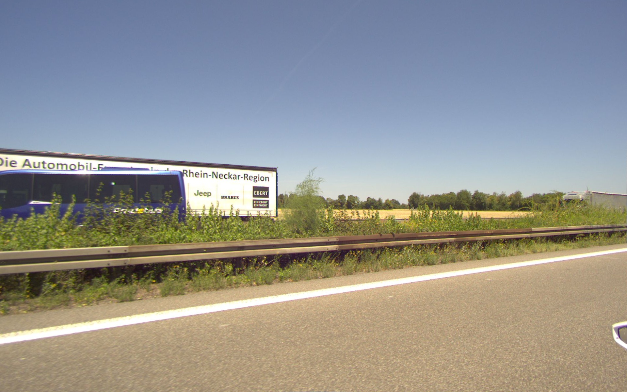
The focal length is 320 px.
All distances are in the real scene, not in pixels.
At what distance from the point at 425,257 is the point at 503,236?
4.79m

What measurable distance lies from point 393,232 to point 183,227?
4.82m

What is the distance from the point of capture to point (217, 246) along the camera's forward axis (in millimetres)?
5834

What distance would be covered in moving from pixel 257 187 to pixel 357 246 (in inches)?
501

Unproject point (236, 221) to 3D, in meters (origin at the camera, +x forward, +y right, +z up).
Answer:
(6.86, -1.68, -0.47)

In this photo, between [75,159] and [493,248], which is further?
[75,159]

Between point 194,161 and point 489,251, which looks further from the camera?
point 194,161

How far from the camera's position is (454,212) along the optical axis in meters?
10.9

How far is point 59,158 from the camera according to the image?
14.9 m

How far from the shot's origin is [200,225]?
694 cm

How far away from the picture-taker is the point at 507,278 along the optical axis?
20.7 feet

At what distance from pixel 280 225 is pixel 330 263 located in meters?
1.43

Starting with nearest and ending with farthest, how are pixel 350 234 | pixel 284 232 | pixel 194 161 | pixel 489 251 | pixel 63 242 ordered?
pixel 63 242 → pixel 284 232 → pixel 350 234 → pixel 489 251 → pixel 194 161

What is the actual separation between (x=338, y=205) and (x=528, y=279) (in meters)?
4.49

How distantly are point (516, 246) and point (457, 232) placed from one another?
2185 mm

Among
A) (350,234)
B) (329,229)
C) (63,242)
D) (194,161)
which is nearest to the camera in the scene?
(63,242)

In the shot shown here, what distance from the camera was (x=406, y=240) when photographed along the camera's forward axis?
8.19 m

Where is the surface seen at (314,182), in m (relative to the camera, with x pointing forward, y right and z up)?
(7.50, -0.03, 0.36)

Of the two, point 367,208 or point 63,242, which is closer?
point 63,242

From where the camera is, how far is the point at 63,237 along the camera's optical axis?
5520mm

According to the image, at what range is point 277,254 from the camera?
6.87m

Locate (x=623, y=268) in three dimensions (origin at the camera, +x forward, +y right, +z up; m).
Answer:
(7.48, 7.16, -1.57)

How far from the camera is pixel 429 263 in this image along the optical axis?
7.57 metres
